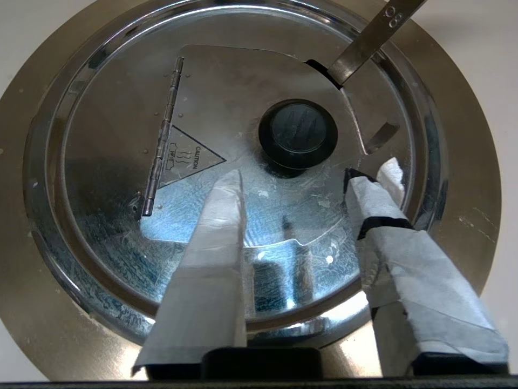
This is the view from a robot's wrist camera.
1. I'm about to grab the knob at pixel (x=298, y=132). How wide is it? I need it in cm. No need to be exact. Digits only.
4
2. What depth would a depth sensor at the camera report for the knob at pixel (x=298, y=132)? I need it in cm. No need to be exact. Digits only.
19
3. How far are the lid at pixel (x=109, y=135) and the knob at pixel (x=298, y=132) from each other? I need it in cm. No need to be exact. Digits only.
11
